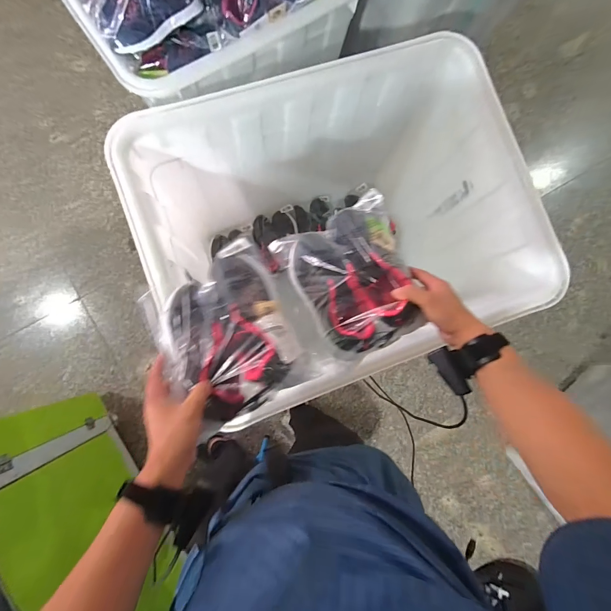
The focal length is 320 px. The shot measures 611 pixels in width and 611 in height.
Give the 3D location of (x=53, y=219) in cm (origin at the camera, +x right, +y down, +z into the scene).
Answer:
(-104.4, -35.6, 134.5)

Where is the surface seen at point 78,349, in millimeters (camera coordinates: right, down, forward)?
(-901, 175, 1287)

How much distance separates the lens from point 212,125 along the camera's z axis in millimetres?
807

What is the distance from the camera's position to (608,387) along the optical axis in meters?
1.319

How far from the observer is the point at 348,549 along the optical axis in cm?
31.6

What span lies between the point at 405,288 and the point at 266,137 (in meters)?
0.661

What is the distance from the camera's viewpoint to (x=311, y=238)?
619mm

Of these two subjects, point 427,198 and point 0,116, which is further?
point 0,116

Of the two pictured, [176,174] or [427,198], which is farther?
[427,198]

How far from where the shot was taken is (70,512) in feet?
2.621

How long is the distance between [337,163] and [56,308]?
124.9 centimetres

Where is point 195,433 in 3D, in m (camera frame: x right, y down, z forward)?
(-0.145, 0.169, 0.427)

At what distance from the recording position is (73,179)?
1.364 metres

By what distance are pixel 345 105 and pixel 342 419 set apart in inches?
44.47

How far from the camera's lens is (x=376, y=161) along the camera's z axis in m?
1.240

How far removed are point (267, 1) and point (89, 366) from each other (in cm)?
132.6

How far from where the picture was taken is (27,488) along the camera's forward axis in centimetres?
75.0

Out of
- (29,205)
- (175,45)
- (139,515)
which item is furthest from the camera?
(29,205)

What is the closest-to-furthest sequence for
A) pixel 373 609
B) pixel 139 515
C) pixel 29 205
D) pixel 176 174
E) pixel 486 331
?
pixel 373 609 → pixel 139 515 → pixel 486 331 → pixel 176 174 → pixel 29 205

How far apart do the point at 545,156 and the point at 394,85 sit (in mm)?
1092

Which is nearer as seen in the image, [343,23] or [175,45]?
[175,45]

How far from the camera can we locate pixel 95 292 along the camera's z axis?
51.84 inches

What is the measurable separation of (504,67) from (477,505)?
6.809 ft
